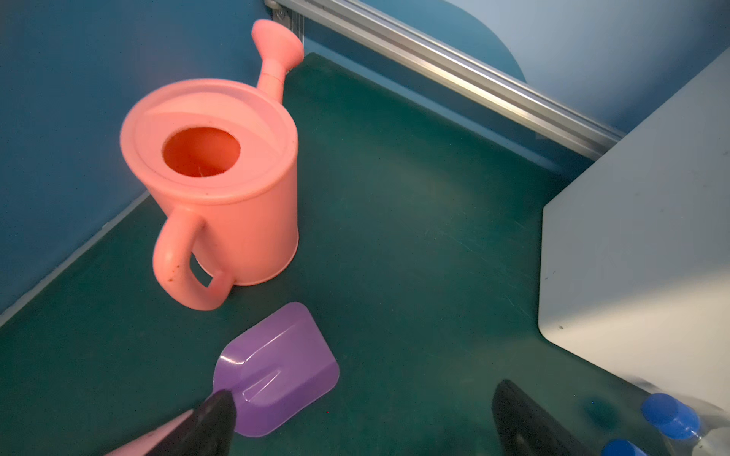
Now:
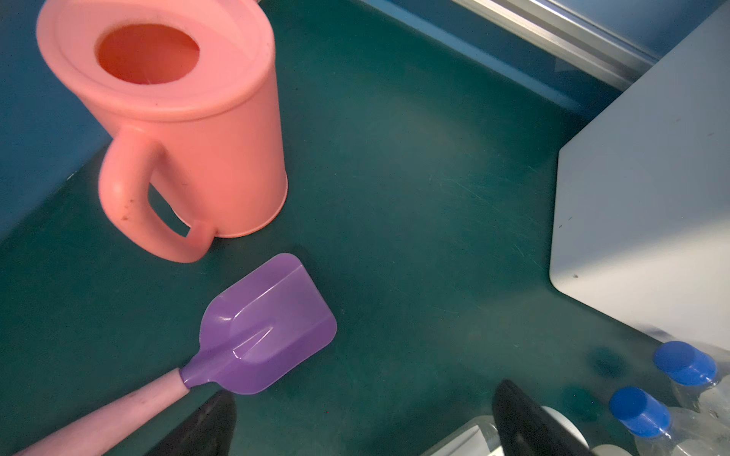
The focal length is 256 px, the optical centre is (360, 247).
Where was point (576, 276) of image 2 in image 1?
[562, 327]
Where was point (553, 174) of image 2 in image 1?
[538, 229]
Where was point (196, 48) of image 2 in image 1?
[238, 145]
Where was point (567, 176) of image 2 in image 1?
[551, 232]
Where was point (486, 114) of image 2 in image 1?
[476, 174]
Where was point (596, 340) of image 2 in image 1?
[586, 390]
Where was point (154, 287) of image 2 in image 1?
[175, 331]
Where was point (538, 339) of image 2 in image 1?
[529, 388]
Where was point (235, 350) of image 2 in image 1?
[245, 393]
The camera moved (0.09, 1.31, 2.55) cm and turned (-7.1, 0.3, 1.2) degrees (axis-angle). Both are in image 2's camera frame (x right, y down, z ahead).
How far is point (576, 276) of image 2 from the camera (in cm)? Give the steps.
Same point in image 1: (562, 327)
Lens distortion: small
With the camera's turn undone = (562, 327) rotated by (7.1, -0.3, -1.2) degrees = (555, 289)
Disparity in x = 555 - 576 = -21 px
Pixels from centre = 555 - 360 = 195 px
Depth = (focal length * move right - pixels from centre * move ahead) / disparity = (256 * 0.09 - 195 * 2.55) / (-21) = (23.04 - 497.25) / (-21) = -474.21 / (-21) = 22.6 cm
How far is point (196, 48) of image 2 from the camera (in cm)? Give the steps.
Same point in image 1: (238, 145)
Lens distortion: small, but non-square pixels can throw off triangulation
Depth ≈ 12.3 cm
